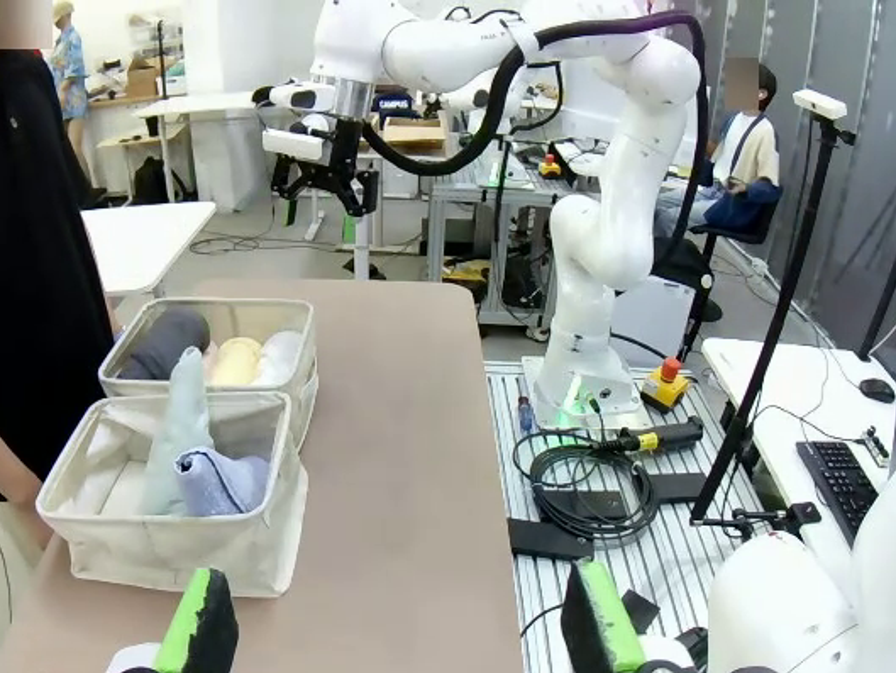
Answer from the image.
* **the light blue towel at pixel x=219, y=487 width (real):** 6.0 centimeters.
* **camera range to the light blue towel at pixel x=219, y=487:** 58.8 centimeters.
